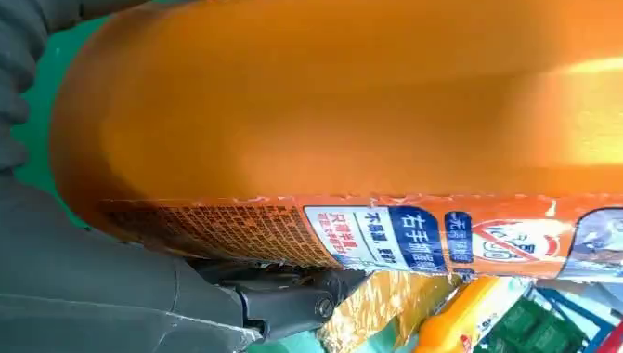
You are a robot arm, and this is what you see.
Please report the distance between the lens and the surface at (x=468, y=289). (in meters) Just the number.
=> 0.594
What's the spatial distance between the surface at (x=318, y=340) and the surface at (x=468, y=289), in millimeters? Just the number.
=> 269
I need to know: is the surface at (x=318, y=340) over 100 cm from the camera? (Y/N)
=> N
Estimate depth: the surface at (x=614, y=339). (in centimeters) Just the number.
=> 264.7
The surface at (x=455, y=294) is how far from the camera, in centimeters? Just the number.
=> 61.3
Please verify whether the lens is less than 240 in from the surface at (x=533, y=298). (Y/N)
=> Y
